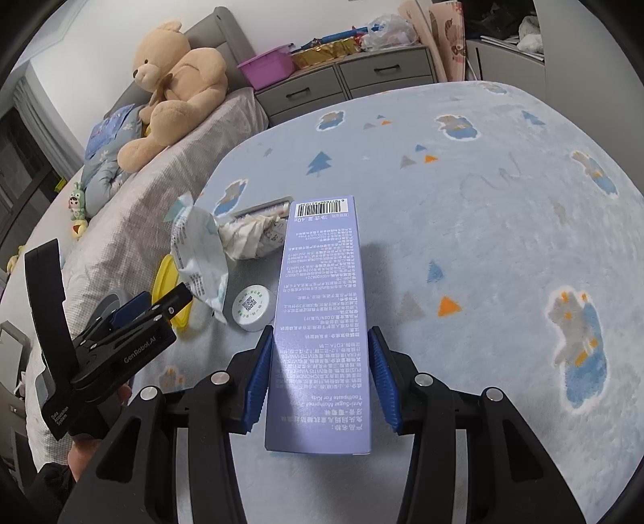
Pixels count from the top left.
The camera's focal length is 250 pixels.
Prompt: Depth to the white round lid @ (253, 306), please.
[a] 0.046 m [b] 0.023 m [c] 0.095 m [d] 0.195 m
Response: d

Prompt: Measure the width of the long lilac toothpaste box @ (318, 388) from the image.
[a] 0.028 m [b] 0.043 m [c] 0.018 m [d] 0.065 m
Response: b

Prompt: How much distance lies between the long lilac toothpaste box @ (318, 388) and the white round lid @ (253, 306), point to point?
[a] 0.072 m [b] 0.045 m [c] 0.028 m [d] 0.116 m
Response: d

